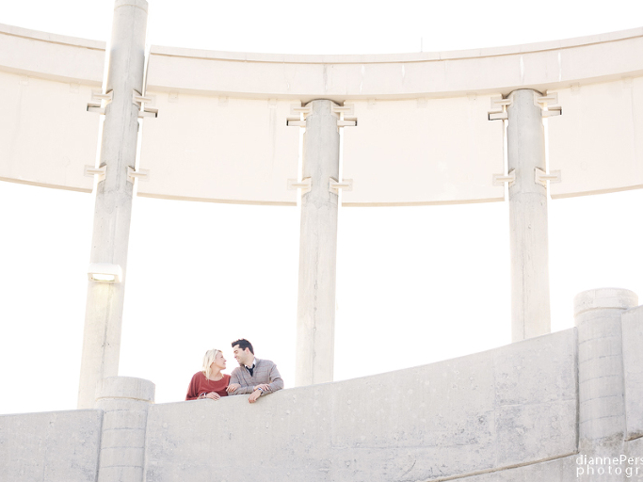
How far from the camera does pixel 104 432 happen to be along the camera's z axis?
15.3 meters

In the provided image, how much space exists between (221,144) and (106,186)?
12.2 feet

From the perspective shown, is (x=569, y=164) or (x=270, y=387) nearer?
(x=270, y=387)

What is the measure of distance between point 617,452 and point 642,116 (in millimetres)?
15024

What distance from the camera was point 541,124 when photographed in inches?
1036

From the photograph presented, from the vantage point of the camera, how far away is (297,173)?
27625 millimetres

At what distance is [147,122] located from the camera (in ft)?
91.1

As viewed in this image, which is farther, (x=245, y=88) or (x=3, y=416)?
(x=245, y=88)

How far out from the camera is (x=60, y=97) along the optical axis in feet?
89.8

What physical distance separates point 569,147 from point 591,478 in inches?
596

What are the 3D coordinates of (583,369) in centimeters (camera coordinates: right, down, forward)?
(339, 166, 1368)

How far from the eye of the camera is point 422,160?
1085 inches

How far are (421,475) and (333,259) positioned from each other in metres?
11.8

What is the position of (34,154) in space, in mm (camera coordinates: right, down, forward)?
(-7301, -2190, 26887)

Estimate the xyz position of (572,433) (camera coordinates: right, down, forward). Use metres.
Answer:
(3.20, 2.45, 13.48)

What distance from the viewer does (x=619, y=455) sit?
1285cm

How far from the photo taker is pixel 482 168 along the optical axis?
27096mm

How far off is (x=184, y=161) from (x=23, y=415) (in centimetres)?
1310

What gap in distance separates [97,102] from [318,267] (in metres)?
6.96

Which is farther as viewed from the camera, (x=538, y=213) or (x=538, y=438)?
(x=538, y=213)

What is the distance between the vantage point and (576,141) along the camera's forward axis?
26800 mm
